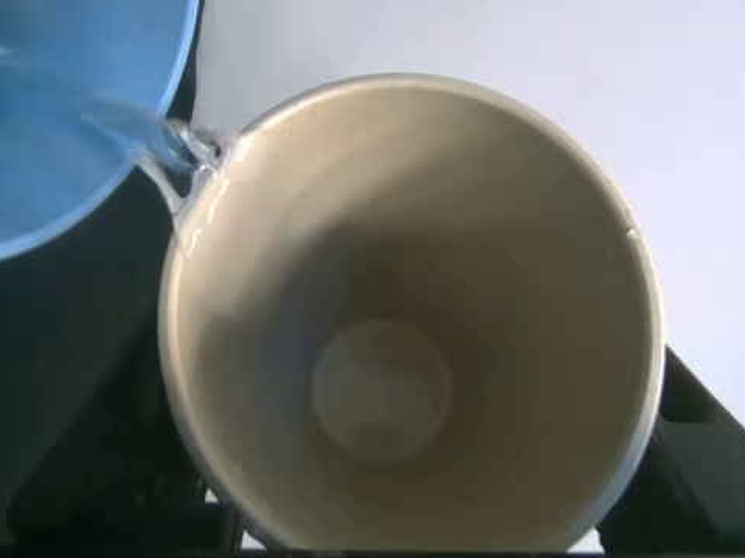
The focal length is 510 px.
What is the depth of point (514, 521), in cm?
8.2
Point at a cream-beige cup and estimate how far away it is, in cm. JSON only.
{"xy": [509, 279], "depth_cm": 11.0}
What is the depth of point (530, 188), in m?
0.092
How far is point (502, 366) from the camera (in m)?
0.120
